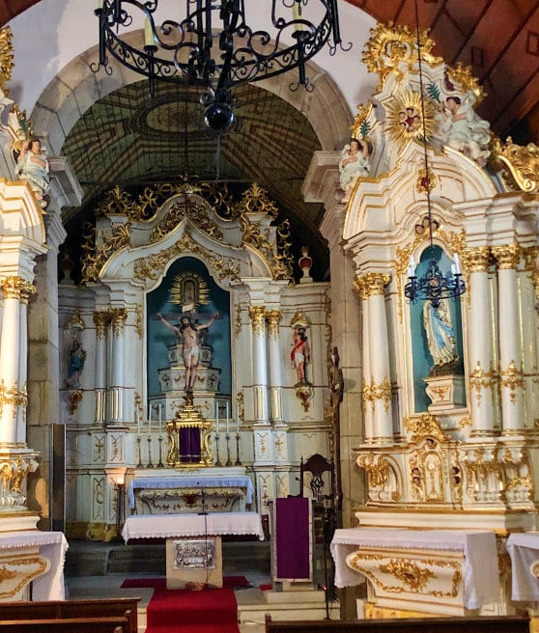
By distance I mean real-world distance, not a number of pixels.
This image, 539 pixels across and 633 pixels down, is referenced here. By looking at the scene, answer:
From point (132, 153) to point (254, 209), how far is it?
7.94 ft

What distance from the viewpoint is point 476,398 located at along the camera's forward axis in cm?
881

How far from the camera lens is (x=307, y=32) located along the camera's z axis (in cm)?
541

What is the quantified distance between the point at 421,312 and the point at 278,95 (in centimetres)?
368

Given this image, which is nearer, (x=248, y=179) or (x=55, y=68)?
(x=55, y=68)

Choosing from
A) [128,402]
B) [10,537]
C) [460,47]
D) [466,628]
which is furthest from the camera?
[128,402]

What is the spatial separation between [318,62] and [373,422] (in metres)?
4.32

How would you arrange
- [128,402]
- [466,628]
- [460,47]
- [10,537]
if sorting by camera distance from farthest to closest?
[128,402], [460,47], [10,537], [466,628]

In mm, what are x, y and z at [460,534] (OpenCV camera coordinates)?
(1645, 1881, 8180)

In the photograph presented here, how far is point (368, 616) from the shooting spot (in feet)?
29.7

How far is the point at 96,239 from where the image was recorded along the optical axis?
16.1 m

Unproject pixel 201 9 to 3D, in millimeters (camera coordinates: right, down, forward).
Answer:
(-354, -1599, 4802)

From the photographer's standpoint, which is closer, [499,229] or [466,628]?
[466,628]

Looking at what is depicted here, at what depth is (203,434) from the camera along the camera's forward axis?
1528 cm

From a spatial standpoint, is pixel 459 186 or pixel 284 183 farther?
pixel 284 183

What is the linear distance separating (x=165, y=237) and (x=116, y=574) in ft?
19.2

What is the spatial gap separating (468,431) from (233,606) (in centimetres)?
294

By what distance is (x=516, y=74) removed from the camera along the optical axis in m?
9.47

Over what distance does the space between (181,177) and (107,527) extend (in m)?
6.65

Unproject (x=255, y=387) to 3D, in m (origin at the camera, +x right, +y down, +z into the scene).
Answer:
(-0.24, 1.19, 15.73)

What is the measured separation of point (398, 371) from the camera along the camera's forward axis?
976 cm

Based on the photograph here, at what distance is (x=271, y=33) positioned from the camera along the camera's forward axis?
11.1 meters

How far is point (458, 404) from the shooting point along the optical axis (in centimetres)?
910
